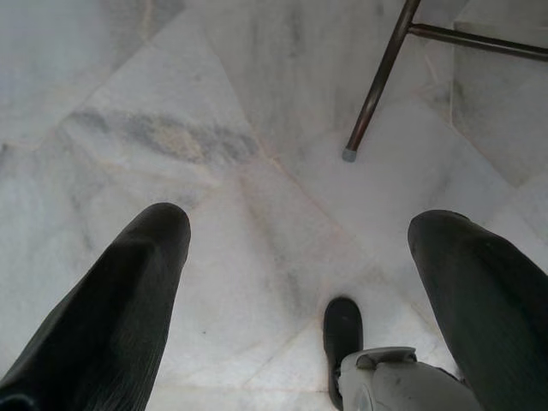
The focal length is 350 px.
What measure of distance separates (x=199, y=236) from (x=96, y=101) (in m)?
0.347

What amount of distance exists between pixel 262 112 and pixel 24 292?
58.1 cm

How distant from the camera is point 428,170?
25.52 inches

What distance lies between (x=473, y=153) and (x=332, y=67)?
31.1cm

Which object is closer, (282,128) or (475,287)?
(475,287)

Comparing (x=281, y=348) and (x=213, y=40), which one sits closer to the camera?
(x=281, y=348)

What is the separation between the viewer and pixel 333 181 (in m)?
0.652

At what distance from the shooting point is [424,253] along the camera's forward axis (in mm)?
95

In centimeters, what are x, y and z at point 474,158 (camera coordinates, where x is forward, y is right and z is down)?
(64.8, 36.9, -8.8)

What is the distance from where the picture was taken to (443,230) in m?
0.089

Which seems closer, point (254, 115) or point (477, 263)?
point (477, 263)

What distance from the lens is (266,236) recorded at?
65.1 cm

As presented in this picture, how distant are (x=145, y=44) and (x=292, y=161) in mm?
384

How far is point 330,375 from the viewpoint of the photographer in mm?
595

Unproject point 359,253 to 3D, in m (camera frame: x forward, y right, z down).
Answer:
(0.637, 0.150, 0.087)

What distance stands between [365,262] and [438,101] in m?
0.337

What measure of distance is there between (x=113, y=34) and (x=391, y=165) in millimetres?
618

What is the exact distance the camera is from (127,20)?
71.1cm

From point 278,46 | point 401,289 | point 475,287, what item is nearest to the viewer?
point 475,287

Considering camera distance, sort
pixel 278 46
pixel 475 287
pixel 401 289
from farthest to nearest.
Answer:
pixel 278 46, pixel 401 289, pixel 475 287

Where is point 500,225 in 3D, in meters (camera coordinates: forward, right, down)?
(0.635, 0.409, 0.036)

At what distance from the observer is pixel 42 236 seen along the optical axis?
2.244 ft

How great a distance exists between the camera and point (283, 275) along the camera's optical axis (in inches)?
25.27
